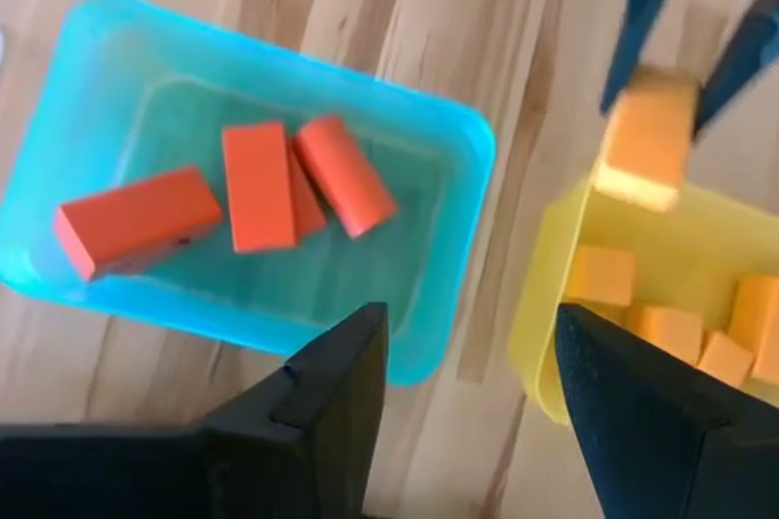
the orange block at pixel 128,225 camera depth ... 22 cm
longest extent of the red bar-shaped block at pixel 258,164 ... 6 cm
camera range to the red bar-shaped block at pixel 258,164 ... 25 cm
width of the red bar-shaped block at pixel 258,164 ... 3 cm
